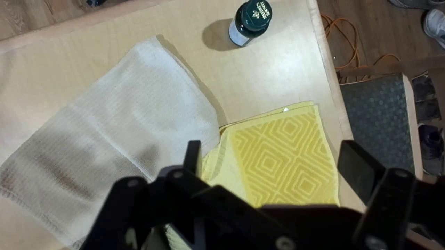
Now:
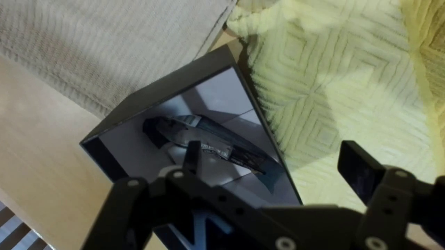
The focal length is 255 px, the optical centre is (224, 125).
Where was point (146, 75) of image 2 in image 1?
hidden
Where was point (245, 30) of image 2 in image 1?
hidden
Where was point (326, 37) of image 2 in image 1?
hidden
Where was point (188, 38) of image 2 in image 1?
hidden
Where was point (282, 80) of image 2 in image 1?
hidden
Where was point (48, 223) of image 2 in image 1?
out of view
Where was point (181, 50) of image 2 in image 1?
hidden
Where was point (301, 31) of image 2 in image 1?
hidden
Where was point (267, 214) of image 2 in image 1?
on the gripper
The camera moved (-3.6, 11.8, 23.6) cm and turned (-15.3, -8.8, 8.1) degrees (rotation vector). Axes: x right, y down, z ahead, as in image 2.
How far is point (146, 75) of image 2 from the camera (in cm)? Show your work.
Same point in image 1: hidden, so can't triangulate
Depth by eye ≈ 26.9 cm
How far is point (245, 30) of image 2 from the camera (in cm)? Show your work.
Same point in image 1: hidden, so can't triangulate
Depth by eye ≈ 25.2 cm
